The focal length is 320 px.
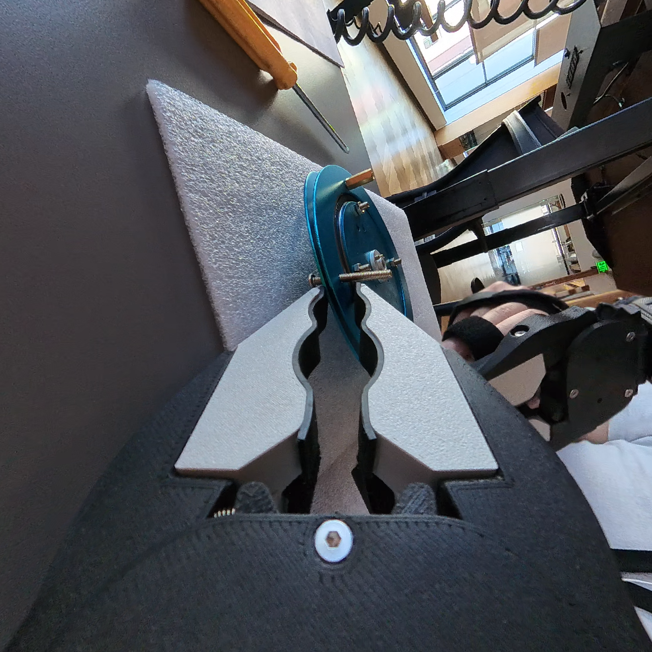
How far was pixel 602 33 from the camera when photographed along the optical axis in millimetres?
552

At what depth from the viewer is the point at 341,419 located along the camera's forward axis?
0.546ft

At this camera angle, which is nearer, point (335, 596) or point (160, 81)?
point (335, 596)

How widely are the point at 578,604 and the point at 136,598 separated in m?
0.062

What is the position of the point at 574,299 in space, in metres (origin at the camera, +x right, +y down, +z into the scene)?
(3.599, -0.389, 4.410)

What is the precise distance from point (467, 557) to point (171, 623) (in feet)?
0.137

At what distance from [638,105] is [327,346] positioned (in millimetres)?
680

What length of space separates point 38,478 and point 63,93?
108 mm

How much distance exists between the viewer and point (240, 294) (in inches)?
5.27

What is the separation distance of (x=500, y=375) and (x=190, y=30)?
0.228m

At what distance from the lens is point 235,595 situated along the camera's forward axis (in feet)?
0.153

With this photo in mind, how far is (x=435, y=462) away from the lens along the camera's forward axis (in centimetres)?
6.5

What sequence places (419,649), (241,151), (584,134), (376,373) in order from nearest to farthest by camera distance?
1. (419,649)
2. (376,373)
3. (241,151)
4. (584,134)

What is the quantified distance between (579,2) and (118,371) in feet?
2.838

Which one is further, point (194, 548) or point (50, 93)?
point (50, 93)

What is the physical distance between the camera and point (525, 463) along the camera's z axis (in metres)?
0.064

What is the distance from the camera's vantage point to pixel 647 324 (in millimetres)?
167

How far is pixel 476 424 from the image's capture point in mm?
72

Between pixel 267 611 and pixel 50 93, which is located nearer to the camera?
pixel 267 611

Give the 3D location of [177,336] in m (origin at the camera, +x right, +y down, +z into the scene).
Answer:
(-0.049, 0.003, 0.110)

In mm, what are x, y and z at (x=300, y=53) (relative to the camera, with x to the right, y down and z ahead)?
(-20, -221, 256)

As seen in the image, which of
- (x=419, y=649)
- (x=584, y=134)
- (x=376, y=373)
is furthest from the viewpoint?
(x=584, y=134)

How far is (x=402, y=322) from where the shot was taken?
10.6 cm
